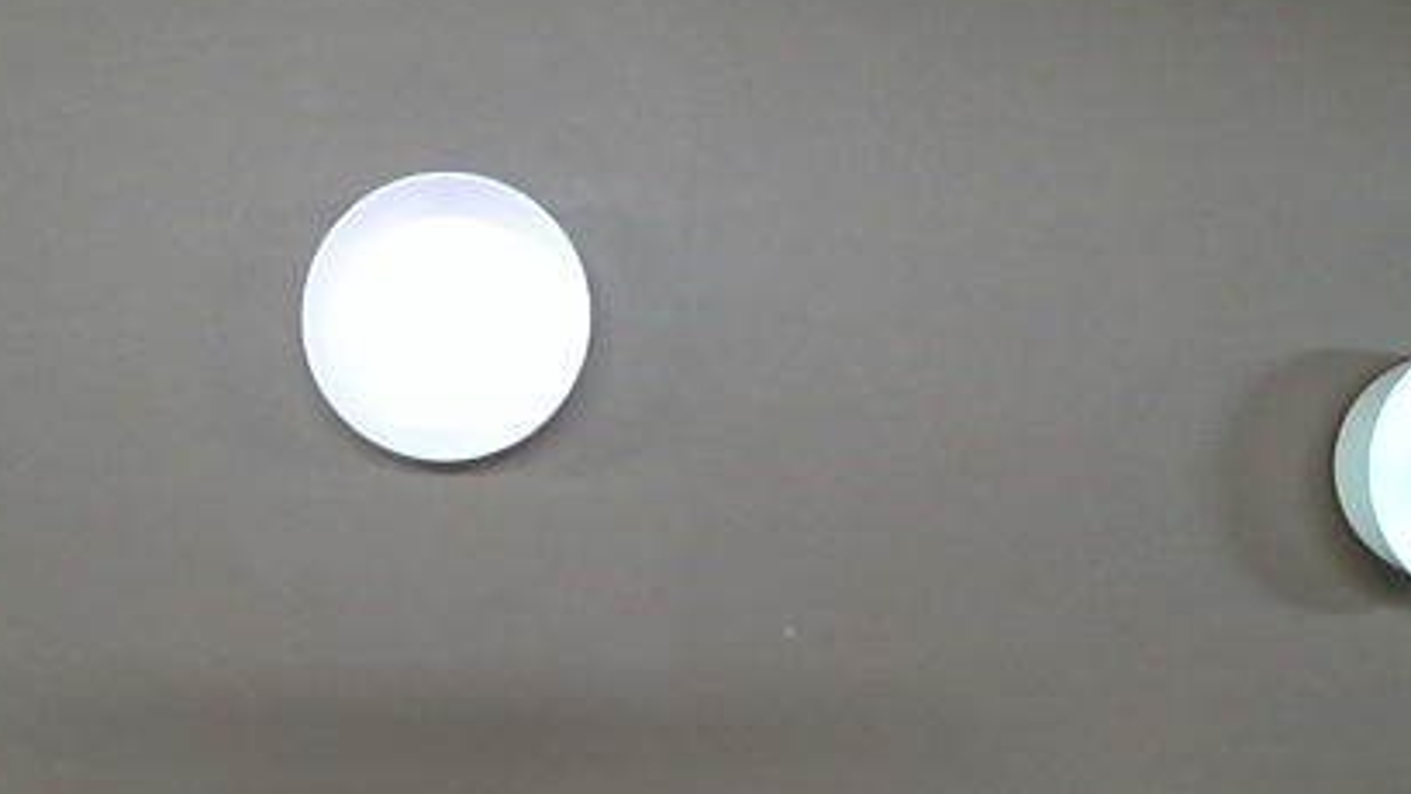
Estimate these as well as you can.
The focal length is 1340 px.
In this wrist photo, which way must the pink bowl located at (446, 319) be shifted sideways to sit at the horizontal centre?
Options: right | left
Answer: right
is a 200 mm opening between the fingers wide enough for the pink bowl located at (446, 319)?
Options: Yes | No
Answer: Yes
